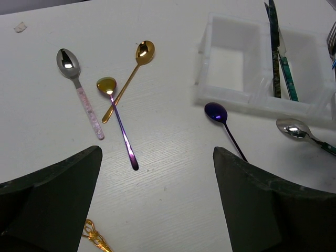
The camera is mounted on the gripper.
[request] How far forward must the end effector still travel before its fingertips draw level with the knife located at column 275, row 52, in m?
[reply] 0.313 m
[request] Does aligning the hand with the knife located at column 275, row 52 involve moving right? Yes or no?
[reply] yes
